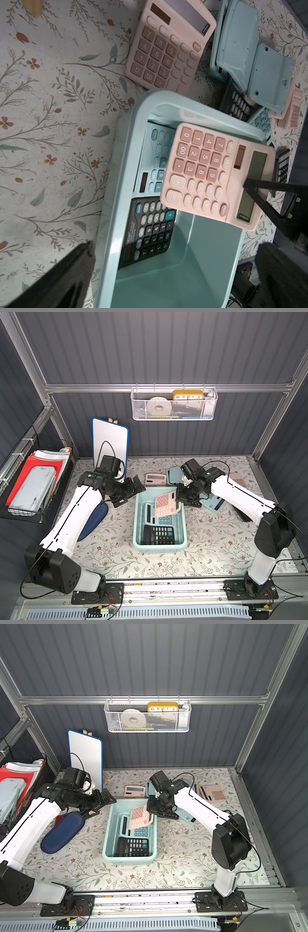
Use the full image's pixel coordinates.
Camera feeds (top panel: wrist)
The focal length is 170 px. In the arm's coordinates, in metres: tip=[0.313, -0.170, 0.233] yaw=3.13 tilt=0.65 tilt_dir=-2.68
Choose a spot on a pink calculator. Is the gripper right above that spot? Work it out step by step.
Pink calculator: at (204, 171)
Going straight down, the gripper lands at: (128, 201)
Error right in the image ≈ 0.120 m
Error up in the image ≈ -0.001 m
Image right, in the arm's axes = (cos(yaw), sin(yaw)) = (cos(3.13), sin(3.13)) = (-1.000, 0.012)
Image up, in the arm's axes = (-sin(yaw), cos(yaw)) = (-0.012, -1.000)
Move = error right × image right + error up × image up = 0.120 × (-1.000, 0.012) + (-0.001) × (-0.012, -1.000) = (-0.120, 0.002) m
Goal = tip + move = (0.313, -0.170) + (-0.120, 0.002) = (0.193, -0.168) m
Distance to move = √((-0.120)² + 0.002²) = 0.120 m
Lined up (within 0.02 m)? 0.120 ≥ 0.02, so no
